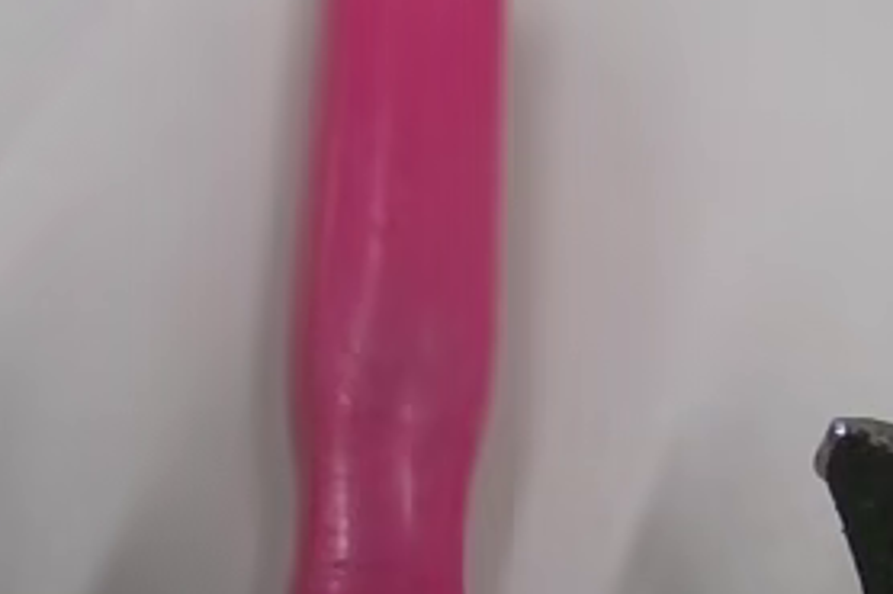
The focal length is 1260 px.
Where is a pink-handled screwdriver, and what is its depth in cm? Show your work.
Pixel: (390, 319)
Endpoints: (302, 492), (462, 501)
Apparent size = √((462 - 302)² + (501 - 492)²) = 160 px
Physical size ≈ 1.5 cm
Depth = focal length · physical size / apparent size = 1260 · 1.5 / 160 = 11.8 cm
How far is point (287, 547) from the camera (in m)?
0.124
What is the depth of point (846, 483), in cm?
9.9
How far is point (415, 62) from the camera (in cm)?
12.5
